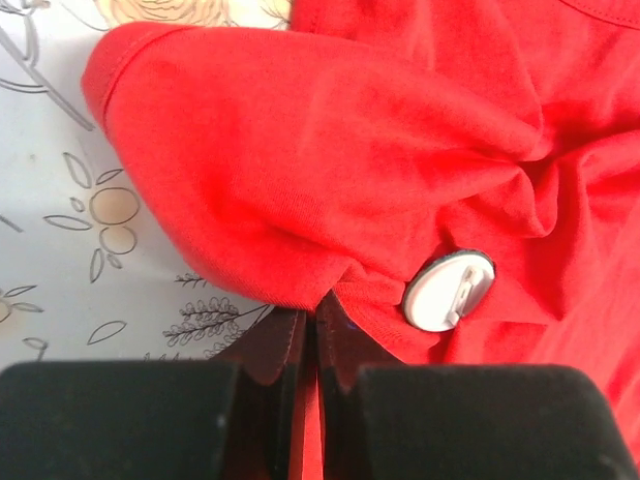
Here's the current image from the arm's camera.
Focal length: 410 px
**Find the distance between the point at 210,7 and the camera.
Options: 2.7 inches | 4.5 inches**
4.5 inches

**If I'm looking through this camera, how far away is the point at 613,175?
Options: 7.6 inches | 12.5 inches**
7.6 inches

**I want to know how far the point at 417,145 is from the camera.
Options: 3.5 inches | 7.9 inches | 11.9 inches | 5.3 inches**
5.3 inches

